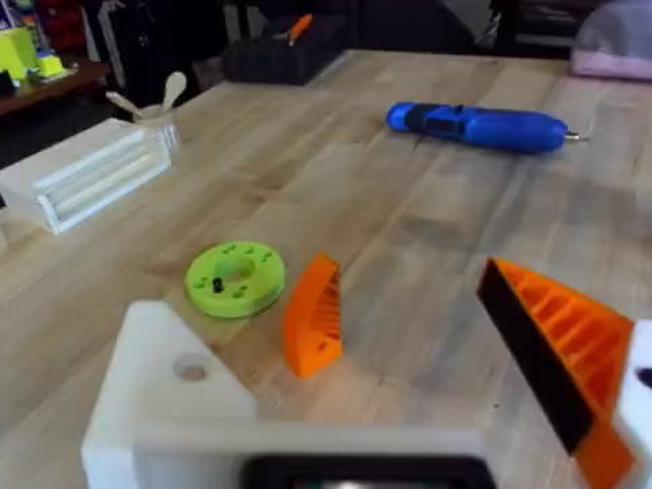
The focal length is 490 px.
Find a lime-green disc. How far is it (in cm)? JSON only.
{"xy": [235, 276], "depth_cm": 46.5}
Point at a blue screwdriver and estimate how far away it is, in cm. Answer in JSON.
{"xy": [519, 131], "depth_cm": 56.2}
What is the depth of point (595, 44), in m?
0.709
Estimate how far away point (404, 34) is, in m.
1.748
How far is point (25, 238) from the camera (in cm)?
58.4
